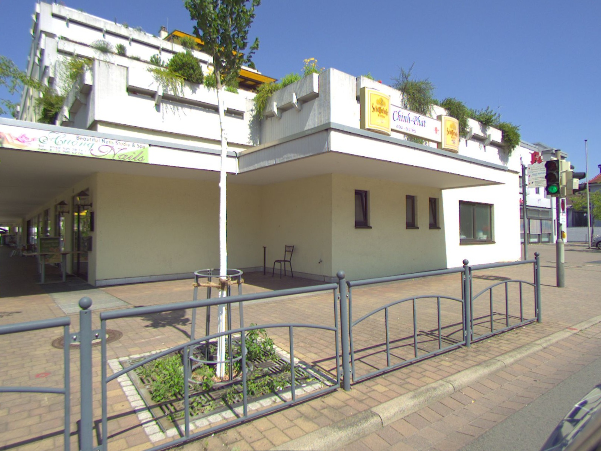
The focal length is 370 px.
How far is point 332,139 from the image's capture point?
21.4 ft

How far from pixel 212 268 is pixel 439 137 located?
6862 mm

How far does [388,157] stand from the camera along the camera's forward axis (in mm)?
7534

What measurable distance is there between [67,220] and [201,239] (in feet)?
17.3

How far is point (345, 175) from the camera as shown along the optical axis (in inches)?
384

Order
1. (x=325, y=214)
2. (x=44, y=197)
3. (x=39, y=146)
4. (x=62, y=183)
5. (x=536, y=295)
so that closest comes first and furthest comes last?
(x=39, y=146) → (x=536, y=295) → (x=325, y=214) → (x=62, y=183) → (x=44, y=197)

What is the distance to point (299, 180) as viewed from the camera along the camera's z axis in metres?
10.4

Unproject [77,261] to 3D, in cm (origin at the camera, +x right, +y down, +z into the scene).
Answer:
(-656, 102, 1076)

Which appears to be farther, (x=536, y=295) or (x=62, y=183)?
(x=62, y=183)

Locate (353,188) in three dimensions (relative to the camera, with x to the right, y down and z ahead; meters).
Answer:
(1.40, -0.94, 9.94)

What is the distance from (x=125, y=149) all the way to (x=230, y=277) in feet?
13.9

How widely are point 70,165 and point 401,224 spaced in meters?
8.77

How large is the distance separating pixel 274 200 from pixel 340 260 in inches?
118

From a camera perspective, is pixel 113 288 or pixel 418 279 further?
pixel 418 279

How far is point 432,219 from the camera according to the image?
1265cm

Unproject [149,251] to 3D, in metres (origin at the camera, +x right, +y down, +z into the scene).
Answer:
(-3.91, 0.65, 9.52)

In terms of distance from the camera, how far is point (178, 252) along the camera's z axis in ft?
32.9

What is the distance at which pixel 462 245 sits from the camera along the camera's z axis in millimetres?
13589

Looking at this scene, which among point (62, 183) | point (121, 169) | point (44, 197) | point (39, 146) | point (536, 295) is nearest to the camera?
point (39, 146)

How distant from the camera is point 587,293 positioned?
8.22 m

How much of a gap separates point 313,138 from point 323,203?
3.01 m

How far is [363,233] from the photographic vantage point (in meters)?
10.2

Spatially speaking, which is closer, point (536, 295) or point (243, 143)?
point (536, 295)
